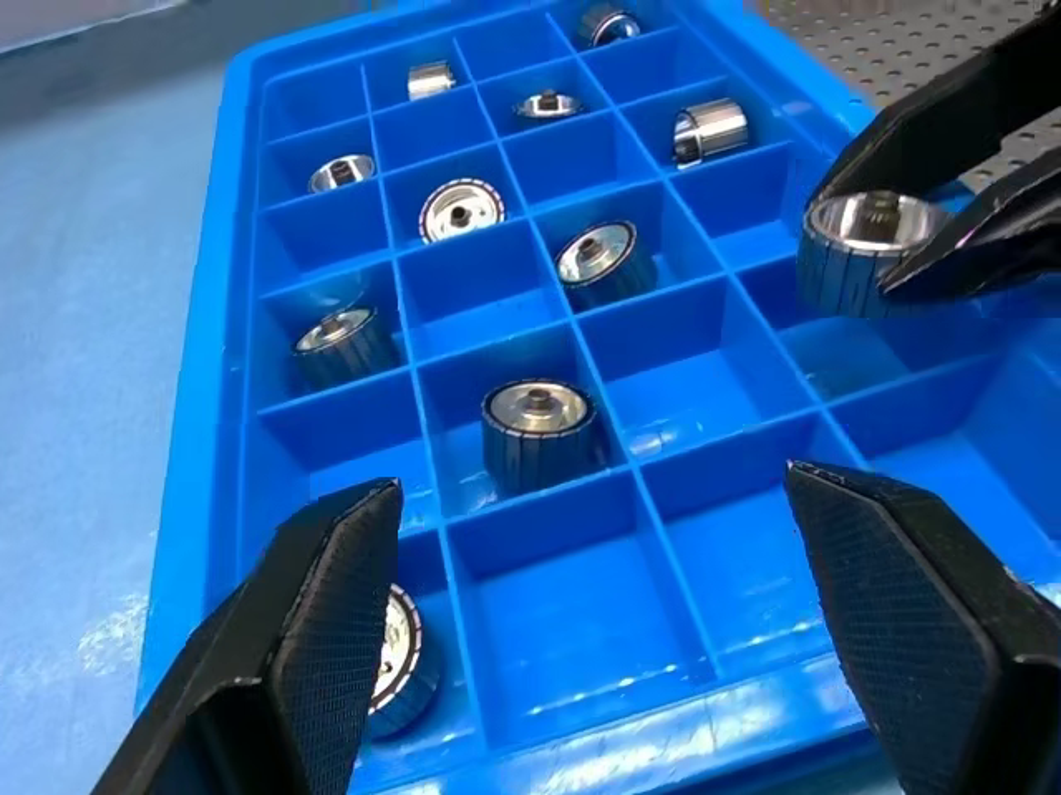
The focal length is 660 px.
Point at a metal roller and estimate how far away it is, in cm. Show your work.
Location: (859, 236)
Opposite edges: (859, 316), (880, 191)
Size in the image = √((880 - 859)² + (316 - 191)²) = 127 px
Actual size ≈ 3.2 cm
Depth = focal length × actual size / size in the image = 660 × 3.2 / 127 = 16.6 cm
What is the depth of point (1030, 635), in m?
0.061
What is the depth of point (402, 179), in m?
0.263
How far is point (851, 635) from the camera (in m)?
0.087
